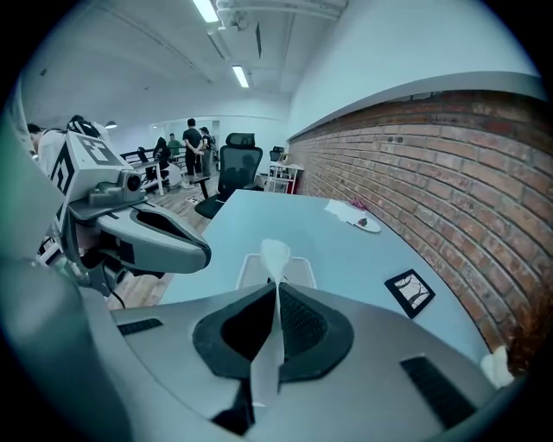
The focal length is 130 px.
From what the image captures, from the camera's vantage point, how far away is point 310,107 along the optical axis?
153.3cm

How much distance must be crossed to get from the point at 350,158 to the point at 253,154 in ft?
3.17

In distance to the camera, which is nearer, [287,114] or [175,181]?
[175,181]

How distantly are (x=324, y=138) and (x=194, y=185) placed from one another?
3.17 metres

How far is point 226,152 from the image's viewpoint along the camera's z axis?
1346 millimetres

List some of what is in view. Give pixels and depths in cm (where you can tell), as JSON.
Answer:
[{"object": "blue bench", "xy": [346, 249], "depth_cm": 36.6}, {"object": "tissue box", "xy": [303, 269], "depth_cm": 22.1}, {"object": "white tissue", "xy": [274, 255]}]

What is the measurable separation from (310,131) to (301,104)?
2.609 ft

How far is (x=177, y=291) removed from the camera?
19.1cm

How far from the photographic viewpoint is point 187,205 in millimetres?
2076

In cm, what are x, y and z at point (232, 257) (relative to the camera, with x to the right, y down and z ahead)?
(-10.4, 8.8, 29.2)

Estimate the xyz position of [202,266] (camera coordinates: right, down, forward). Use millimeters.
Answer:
(-69, 43, 108)

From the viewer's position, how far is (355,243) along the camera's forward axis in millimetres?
403

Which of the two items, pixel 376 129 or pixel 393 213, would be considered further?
pixel 376 129

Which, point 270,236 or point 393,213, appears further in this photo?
point 393,213

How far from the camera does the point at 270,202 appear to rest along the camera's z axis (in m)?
0.62

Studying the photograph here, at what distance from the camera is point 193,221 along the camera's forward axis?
1.68 meters

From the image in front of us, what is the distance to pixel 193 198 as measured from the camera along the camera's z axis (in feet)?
7.79

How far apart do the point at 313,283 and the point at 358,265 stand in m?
0.20
